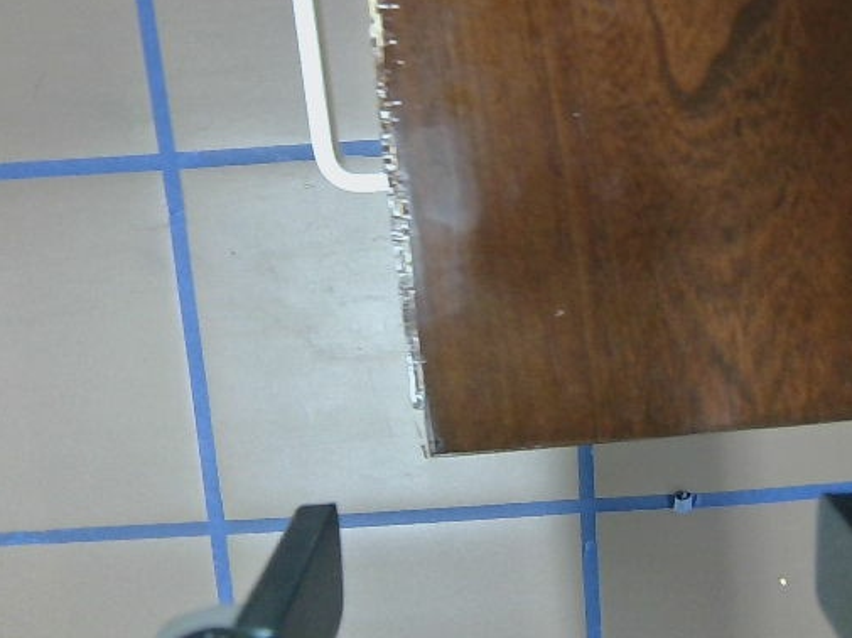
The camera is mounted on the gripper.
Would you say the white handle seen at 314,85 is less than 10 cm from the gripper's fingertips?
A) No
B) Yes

A)

